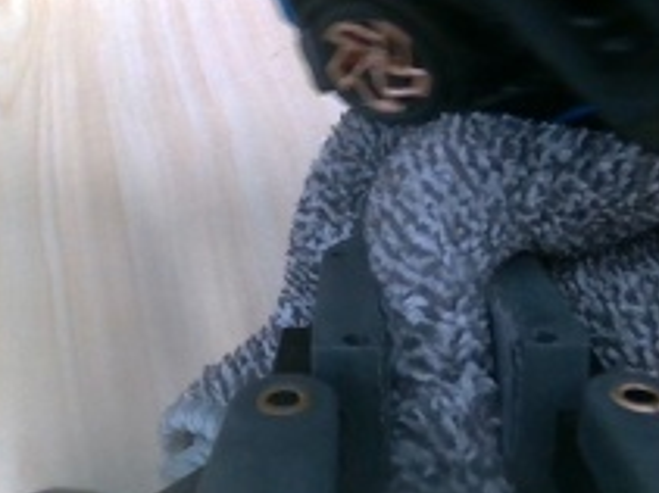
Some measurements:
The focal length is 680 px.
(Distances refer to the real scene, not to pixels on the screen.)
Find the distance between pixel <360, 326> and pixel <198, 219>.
~14.9 centimeters.
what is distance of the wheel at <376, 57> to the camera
~9.8 centimeters.
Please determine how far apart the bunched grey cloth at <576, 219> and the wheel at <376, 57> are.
~3.7 centimeters.
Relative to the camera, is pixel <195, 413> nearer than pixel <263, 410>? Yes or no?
No.
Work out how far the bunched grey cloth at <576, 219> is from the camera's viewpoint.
~8.5 centimeters.
